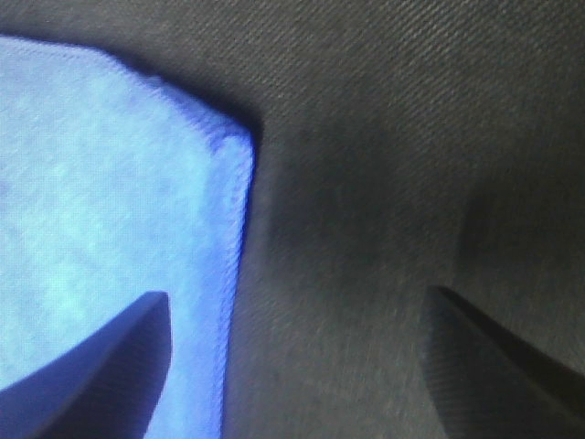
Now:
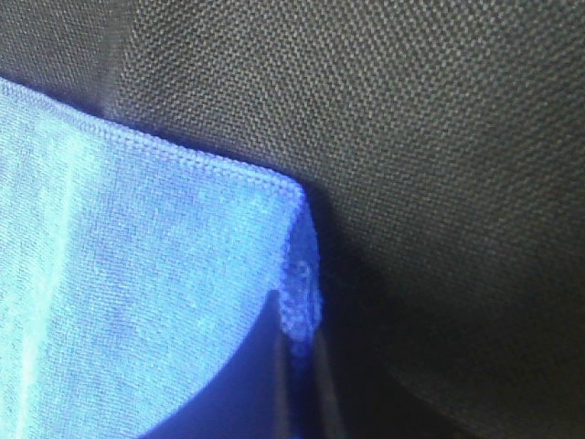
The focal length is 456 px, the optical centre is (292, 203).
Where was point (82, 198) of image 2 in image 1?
out of view
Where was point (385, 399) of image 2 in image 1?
on the gripper
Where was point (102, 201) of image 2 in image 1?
out of view
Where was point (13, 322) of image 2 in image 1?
out of view
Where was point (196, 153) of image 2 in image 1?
[4, 41]
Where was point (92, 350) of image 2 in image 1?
out of view
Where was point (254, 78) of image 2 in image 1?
out of view
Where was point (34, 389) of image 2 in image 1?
out of view
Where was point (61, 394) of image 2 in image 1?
out of view
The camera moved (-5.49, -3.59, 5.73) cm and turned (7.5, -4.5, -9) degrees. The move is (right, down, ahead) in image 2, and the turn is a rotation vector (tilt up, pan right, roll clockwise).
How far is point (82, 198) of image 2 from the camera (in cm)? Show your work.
Same point in image 1: out of view, so can't triangulate
Depth by eye: about 13.2 cm
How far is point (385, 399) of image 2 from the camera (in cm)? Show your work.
Same point in image 1: it moves with the camera, so can't triangulate
Depth by eye: about 7.1 cm
